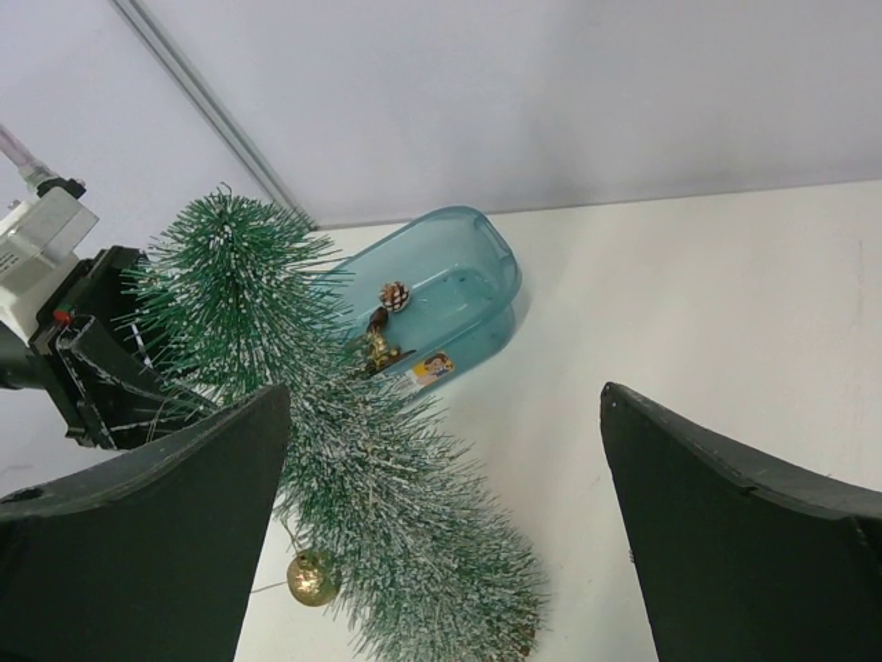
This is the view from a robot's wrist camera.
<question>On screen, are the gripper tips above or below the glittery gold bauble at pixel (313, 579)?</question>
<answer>In the picture, the gripper tips are above the glittery gold bauble at pixel (313, 579).</answer>
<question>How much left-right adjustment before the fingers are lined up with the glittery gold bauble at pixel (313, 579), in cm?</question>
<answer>Roughly 8.7 cm left for the glittery gold bauble at pixel (313, 579).</answer>
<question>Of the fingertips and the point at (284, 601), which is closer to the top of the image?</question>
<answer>The fingertips are nearer the top of the image than the point at (284, 601).</answer>
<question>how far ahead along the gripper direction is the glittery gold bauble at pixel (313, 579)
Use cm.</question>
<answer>Around 1.6 cm forward.</answer>
